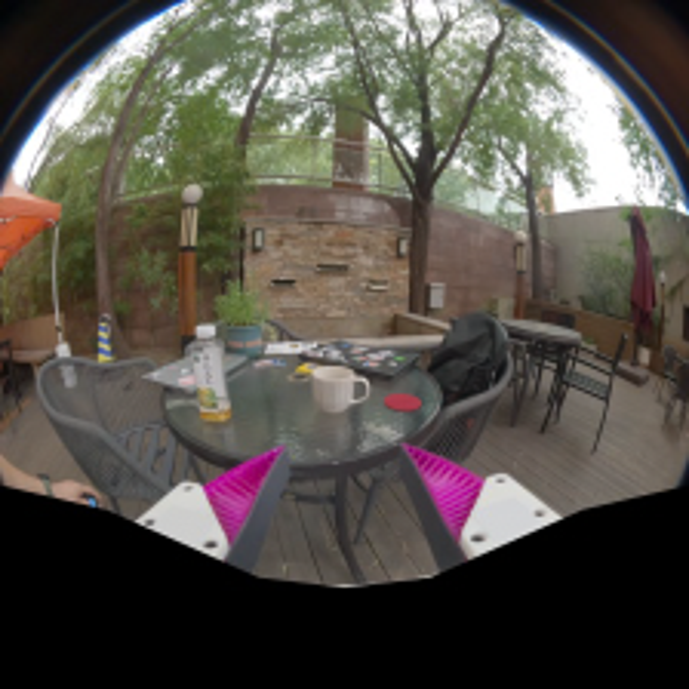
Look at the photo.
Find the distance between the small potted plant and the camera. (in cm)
I'd estimate 86.6 cm.
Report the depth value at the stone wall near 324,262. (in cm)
About 370.5 cm from the camera.
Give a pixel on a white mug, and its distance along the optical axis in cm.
339,392, 53.0 cm
